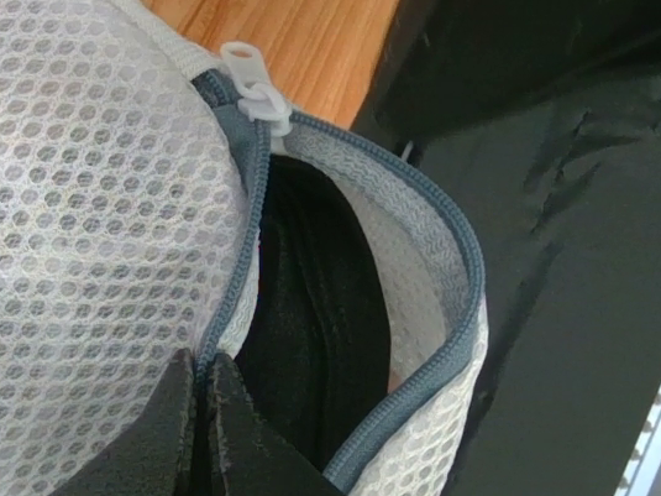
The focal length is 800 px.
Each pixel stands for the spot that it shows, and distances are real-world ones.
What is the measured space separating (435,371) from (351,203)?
0.038 m

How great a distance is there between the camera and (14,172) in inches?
5.31

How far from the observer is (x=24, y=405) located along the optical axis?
138 millimetres

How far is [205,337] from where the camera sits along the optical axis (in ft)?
0.466

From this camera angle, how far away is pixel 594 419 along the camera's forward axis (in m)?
0.303

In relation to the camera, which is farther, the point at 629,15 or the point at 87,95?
the point at 87,95

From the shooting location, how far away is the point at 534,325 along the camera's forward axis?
30.1 cm

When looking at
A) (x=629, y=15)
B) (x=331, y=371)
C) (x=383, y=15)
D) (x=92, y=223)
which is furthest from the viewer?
(x=383, y=15)

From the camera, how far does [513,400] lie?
11.66 inches

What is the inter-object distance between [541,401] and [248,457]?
223mm

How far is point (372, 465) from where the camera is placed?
147mm

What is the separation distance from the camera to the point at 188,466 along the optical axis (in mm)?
92

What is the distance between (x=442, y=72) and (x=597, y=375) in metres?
0.229

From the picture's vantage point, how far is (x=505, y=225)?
301 millimetres

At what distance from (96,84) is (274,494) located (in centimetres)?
8.7

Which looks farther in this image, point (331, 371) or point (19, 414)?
point (331, 371)

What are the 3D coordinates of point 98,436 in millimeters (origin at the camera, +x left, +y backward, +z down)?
(43, -142, 35)

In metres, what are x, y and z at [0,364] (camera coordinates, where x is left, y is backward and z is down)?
(0.059, -0.136, 0.021)

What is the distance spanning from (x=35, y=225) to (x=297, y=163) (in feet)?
0.179

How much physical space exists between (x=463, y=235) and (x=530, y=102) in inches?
1.79

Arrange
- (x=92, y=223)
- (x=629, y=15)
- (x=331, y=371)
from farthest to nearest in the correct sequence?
1. (x=331, y=371)
2. (x=92, y=223)
3. (x=629, y=15)

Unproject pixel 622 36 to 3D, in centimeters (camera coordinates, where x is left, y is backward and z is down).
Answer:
(-3.3, -9.8, -2.4)
